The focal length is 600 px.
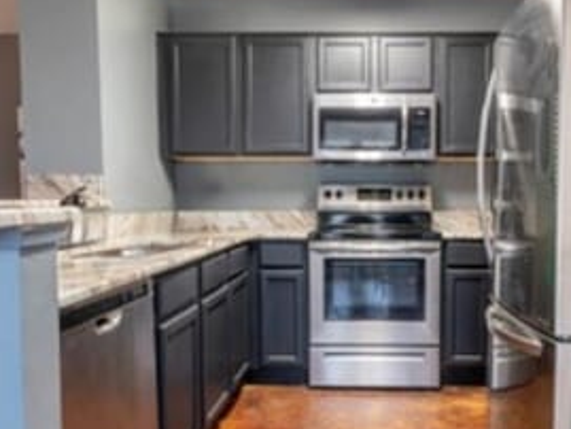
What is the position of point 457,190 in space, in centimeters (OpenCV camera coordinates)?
(116, -16, 386)

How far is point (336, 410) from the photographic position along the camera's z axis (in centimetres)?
307

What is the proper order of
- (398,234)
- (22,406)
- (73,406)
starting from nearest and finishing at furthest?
(22,406) → (73,406) → (398,234)

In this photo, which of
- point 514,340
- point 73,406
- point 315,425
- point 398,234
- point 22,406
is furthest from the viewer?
point 398,234

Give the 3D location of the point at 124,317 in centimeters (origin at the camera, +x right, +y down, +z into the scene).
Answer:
(-44, 30, 178)

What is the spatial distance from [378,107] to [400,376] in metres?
1.60

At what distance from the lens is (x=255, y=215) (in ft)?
13.4

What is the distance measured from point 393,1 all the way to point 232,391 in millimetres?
2590

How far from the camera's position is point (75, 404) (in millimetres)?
1500

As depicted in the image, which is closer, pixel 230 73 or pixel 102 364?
pixel 102 364

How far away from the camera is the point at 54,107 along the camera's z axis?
3001 millimetres

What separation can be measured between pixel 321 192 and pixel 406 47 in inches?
40.6

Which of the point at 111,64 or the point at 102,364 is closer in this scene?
the point at 102,364

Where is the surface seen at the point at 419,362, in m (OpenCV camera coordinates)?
(0.78, 0.85, 3.31)

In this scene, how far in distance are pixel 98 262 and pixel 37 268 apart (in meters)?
1.05

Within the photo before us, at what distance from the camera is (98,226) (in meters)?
3.02

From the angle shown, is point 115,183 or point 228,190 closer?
point 115,183

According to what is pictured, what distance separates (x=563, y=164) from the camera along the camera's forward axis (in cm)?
159

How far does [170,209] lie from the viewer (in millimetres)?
3977

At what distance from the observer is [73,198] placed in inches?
114

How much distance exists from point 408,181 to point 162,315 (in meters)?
2.22

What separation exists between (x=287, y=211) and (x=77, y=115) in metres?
1.51

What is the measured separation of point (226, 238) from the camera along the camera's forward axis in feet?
10.8
